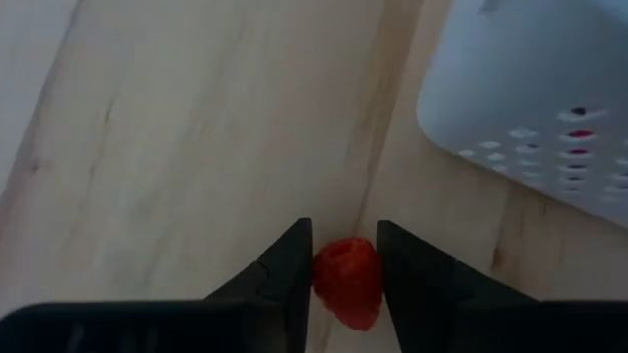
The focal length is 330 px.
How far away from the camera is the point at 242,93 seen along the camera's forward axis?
128 millimetres

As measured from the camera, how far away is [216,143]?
12.6 cm

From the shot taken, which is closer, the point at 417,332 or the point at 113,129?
the point at 417,332

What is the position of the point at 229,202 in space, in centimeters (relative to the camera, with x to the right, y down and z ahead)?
(-3.2, 1.0, 12.3)

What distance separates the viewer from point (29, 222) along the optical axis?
0.418 feet

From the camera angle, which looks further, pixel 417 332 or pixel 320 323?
pixel 320 323

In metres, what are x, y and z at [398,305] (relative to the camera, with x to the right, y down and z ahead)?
(0.022, 0.034, 0.085)

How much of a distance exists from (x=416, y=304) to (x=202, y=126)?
99 millimetres

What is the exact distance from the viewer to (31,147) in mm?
132

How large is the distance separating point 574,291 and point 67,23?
8.76 inches

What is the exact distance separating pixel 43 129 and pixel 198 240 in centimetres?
8.1

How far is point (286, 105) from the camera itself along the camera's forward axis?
0.415 feet

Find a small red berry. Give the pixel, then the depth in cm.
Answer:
(345, 283), 9.5 cm

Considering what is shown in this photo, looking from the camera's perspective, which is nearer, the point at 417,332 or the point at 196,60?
the point at 417,332

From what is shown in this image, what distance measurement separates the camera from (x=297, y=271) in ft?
0.232

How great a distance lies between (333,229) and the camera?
0.118m

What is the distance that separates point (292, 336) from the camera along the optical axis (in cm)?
6.9

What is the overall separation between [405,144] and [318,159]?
0.033 m
